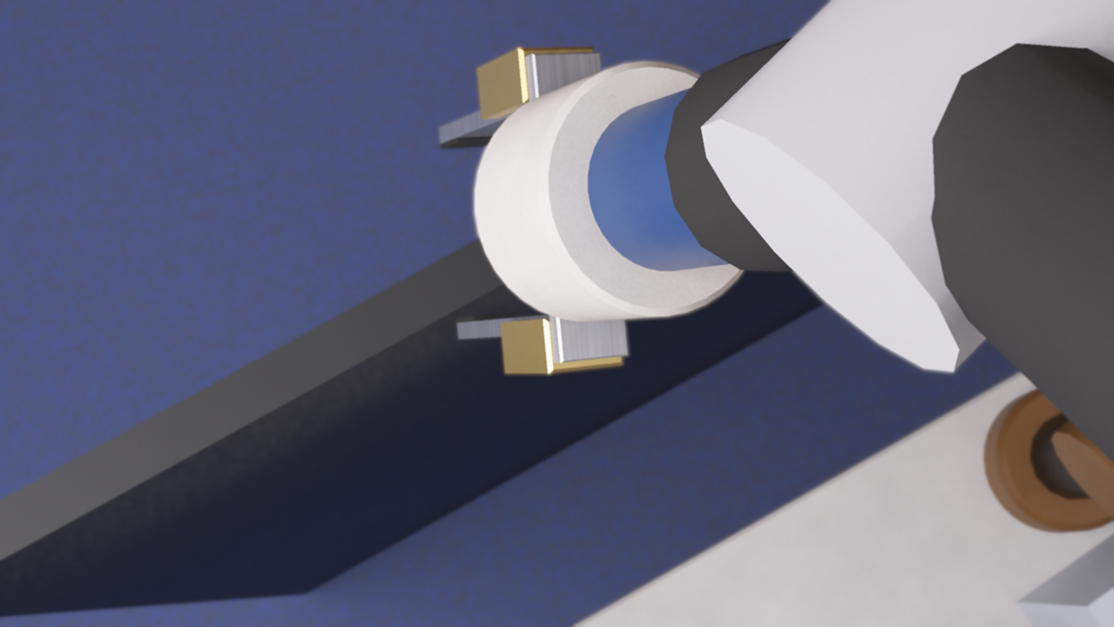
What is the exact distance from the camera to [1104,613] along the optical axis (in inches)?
29.30

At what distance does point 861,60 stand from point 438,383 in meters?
0.51

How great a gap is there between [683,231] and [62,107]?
1.41 meters

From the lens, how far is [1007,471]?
2.757 ft

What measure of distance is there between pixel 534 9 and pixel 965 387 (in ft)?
1.88

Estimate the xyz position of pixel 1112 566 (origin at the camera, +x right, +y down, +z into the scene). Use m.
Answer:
(0.266, 0.121, 0.791)

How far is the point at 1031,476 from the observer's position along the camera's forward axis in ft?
2.75

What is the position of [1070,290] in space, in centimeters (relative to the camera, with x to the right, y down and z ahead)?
(7.5, -0.3, 24.2)

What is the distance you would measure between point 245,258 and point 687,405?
461 mm

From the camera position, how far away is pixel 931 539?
86.9 centimetres

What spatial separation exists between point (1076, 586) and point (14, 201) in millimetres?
1188

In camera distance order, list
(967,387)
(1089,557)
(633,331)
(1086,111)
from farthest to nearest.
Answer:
1. (967,387)
2. (633,331)
3. (1089,557)
4. (1086,111)

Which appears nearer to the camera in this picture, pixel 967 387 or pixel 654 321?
pixel 654 321

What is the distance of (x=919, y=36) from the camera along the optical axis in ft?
0.92

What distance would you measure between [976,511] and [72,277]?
1.05m

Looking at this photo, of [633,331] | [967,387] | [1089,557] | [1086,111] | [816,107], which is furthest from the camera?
[967,387]

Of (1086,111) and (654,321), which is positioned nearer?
(1086,111)

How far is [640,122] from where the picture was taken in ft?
1.27

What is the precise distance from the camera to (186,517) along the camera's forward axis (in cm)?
75.0

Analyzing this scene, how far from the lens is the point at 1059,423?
0.81 m

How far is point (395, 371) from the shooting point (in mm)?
681

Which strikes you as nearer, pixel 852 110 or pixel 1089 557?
pixel 852 110

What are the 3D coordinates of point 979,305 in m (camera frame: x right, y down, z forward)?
(0.068, -0.001, 0.265)
